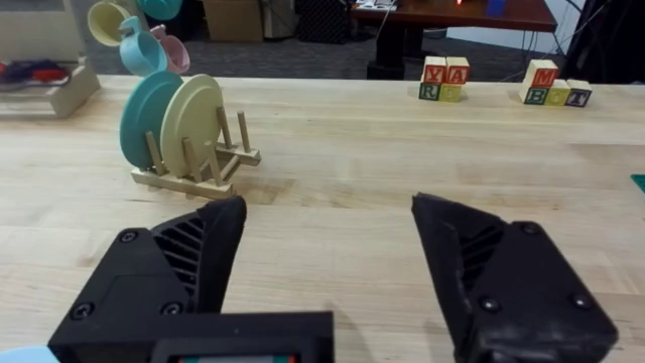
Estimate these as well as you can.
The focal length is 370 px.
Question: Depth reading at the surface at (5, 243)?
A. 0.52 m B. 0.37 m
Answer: B

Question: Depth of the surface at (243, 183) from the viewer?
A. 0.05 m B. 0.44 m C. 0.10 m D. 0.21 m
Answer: B

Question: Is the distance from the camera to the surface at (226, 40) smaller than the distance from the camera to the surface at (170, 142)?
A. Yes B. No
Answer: B

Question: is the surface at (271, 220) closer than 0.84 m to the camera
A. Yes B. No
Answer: A

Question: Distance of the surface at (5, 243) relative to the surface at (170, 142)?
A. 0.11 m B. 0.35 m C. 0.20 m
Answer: C

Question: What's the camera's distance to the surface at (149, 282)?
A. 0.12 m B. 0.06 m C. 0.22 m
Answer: A

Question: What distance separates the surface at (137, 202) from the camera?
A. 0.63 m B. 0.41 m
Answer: B

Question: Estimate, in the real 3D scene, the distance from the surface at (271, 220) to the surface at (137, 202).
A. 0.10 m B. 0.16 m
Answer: B

